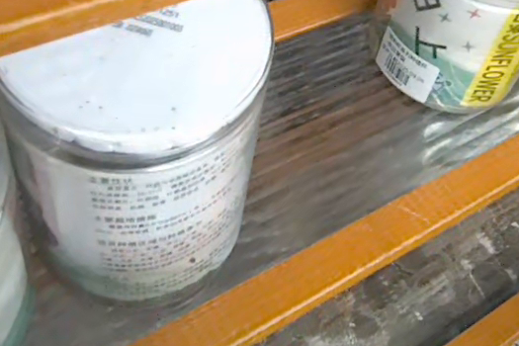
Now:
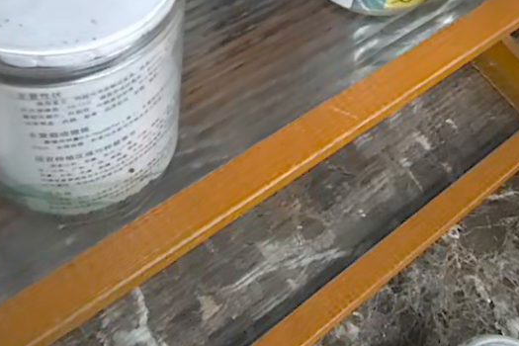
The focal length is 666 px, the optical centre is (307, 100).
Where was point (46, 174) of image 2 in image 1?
[107, 258]
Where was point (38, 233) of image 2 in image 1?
[88, 313]
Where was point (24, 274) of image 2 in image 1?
out of view
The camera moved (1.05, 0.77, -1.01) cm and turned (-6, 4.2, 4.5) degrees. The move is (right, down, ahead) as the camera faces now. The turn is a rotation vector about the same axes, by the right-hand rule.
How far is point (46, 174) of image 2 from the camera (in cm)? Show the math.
In image 1: (107, 258)
Lens distortion: small, but non-square pixels can throw off triangulation
Depth by eye ≈ 23.0 cm
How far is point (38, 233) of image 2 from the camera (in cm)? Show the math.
In image 1: (88, 313)
Lens distortion: small, but non-square pixels can throw off triangulation
Depth by eye ≈ 25.4 cm
